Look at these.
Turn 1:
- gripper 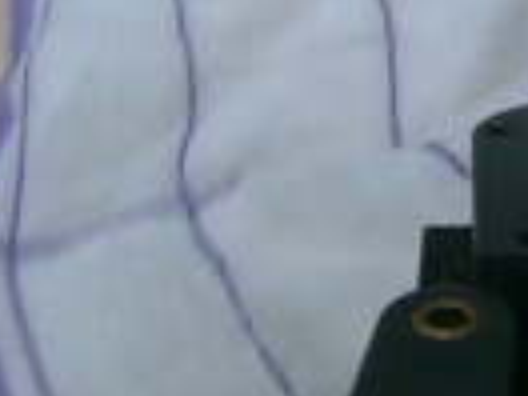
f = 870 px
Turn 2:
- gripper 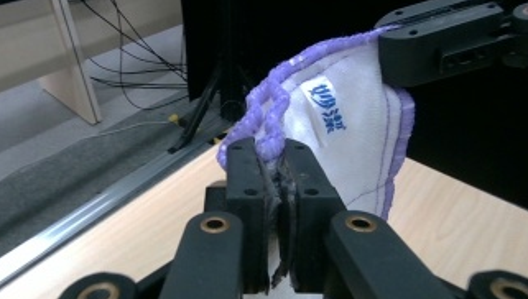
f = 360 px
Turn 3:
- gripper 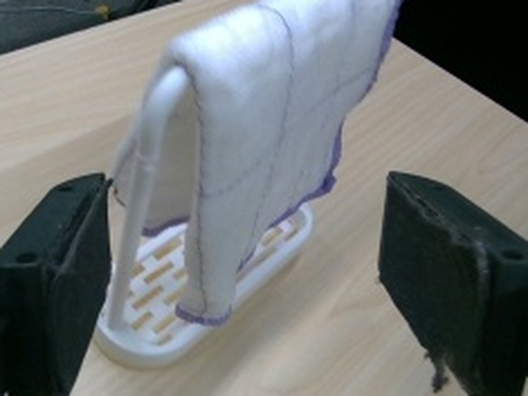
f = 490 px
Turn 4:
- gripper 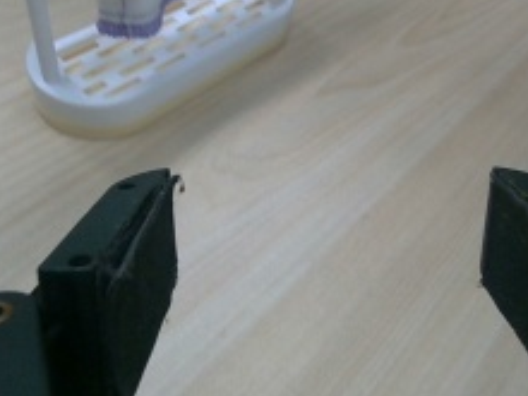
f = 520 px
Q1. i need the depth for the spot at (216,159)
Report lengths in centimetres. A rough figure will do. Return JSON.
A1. {"answer_cm": 26}

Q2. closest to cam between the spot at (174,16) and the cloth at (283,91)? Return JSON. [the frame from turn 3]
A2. {"answer": "cloth at (283,91)"}

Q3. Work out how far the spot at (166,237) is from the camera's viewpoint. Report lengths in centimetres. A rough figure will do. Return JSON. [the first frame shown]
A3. {"answer_cm": 17}

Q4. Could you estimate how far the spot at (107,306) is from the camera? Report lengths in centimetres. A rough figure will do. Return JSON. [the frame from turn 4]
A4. {"answer_cm": 7}

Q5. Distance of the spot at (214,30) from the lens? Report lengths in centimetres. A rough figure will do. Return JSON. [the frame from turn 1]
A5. {"answer_cm": 20}

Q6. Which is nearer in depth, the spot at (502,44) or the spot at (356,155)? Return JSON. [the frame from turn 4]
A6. {"answer": "spot at (356,155)"}

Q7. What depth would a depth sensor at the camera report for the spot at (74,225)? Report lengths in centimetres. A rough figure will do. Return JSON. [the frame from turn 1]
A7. {"answer_cm": 18}

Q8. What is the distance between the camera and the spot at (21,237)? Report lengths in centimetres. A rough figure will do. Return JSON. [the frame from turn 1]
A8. {"answer_cm": 19}

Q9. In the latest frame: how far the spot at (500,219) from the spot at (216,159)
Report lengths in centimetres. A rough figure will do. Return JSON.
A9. {"answer_cm": 19}

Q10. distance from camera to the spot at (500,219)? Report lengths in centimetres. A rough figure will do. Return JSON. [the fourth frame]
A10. {"answer_cm": 9}

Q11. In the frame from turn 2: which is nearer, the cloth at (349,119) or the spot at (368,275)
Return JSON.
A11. {"answer": "spot at (368,275)"}

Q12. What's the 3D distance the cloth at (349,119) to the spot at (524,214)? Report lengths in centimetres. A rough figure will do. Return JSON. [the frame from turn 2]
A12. {"answer_cm": 50}

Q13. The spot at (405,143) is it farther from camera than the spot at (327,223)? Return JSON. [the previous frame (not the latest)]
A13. {"answer": true}

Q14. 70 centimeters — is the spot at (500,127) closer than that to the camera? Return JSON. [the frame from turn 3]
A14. {"answer": true}

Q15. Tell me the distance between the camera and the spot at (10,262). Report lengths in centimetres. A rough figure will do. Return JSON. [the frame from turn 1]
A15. {"answer_cm": 18}

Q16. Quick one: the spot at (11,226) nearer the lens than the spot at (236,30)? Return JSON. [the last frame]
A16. {"answer": true}

